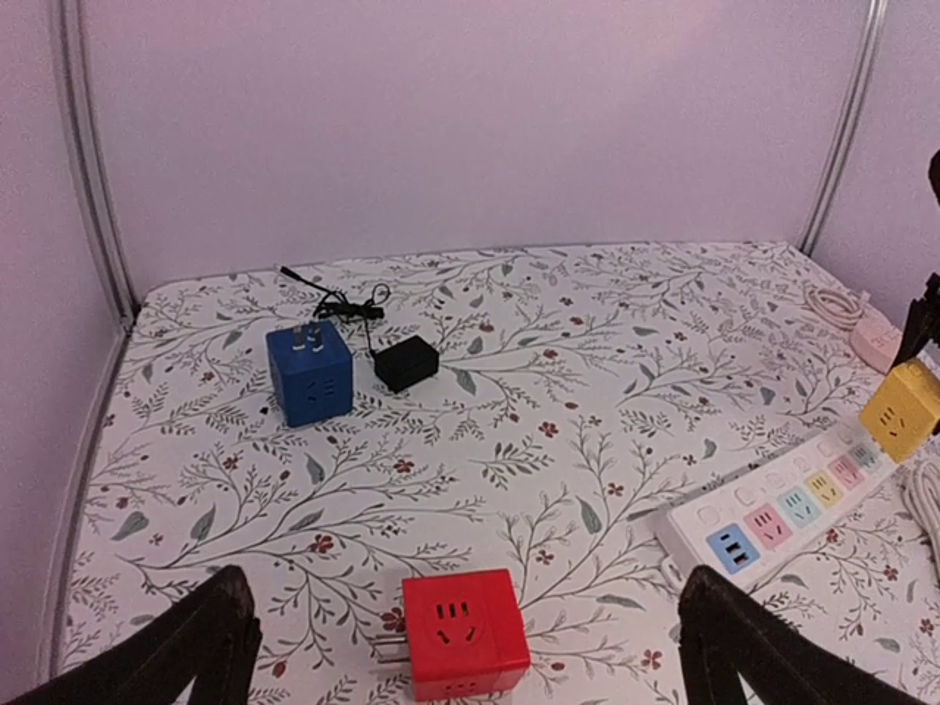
Which object is closer to the gripper's fingertips in 3D space, the black adapter or the yellow cube socket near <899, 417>?
the black adapter
Does a leftward translation of the gripper move it away from the blue cube near <309, 356>?
no
